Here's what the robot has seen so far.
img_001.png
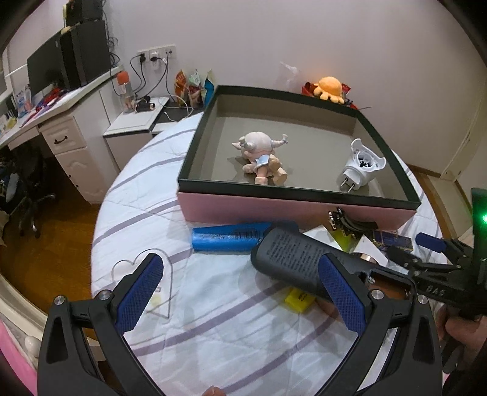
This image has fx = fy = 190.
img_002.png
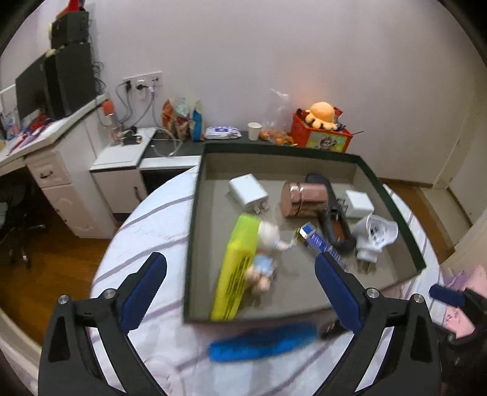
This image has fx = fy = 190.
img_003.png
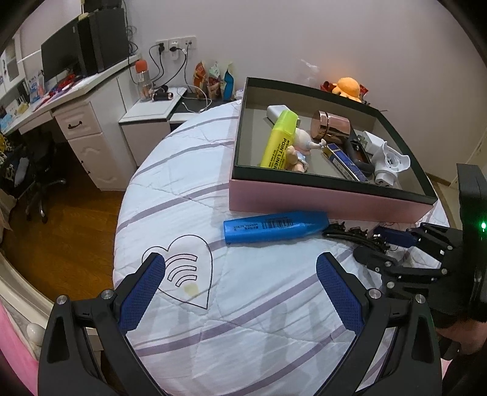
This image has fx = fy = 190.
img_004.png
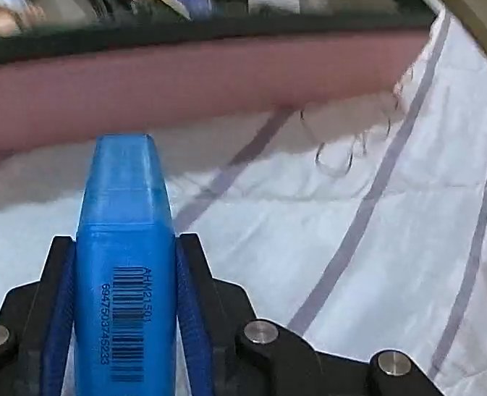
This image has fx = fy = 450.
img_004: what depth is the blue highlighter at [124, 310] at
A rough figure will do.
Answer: 106 mm
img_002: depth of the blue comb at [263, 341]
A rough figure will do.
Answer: 133 mm
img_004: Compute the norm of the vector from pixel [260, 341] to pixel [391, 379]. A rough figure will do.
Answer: 27 mm
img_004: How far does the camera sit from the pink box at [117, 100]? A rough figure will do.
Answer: 153 mm
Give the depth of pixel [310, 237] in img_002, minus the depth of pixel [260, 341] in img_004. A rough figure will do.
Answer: 125 mm
